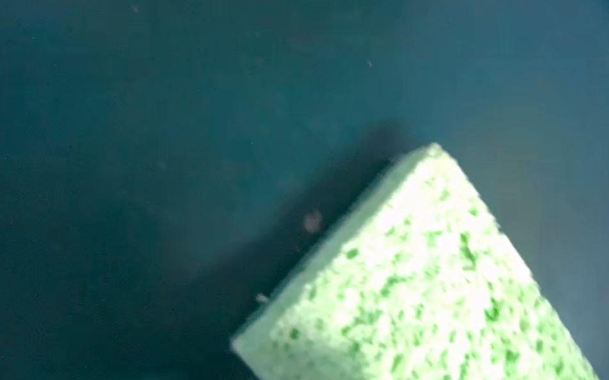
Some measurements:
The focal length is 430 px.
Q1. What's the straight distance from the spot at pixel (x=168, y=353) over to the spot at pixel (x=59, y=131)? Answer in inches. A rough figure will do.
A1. 2 inches

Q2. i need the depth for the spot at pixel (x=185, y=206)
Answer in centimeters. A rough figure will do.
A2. 11 centimeters

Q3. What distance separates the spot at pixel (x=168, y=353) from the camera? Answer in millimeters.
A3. 105 millimeters

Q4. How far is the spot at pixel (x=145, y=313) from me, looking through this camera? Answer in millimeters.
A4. 104 millimeters

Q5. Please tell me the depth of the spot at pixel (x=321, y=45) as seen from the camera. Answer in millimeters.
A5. 121 millimeters

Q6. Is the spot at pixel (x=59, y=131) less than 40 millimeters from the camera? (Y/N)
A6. N

